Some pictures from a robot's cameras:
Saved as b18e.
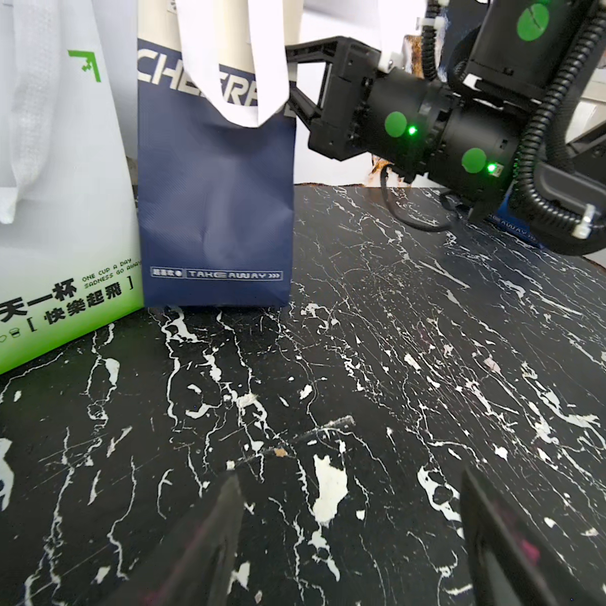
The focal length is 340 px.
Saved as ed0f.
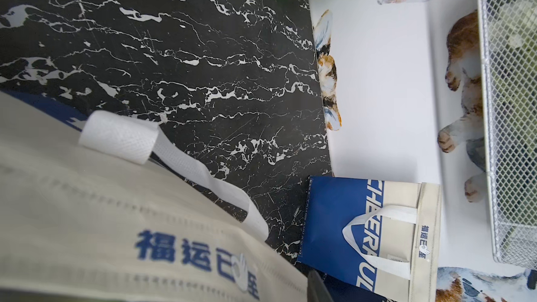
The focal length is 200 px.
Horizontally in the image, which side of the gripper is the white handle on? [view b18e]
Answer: left
